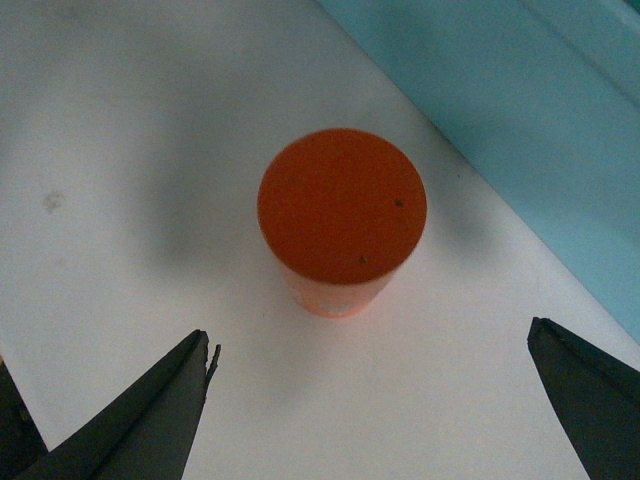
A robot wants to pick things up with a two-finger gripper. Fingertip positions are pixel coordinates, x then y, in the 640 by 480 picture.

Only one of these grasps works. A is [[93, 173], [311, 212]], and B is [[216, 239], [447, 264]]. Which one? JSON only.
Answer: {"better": "B", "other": "finger_hits_object"}

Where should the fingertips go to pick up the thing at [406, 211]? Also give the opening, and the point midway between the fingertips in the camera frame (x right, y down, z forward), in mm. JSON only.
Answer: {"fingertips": [[236, 210], [432, 260]], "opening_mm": 67, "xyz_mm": [4, -3, 131]}

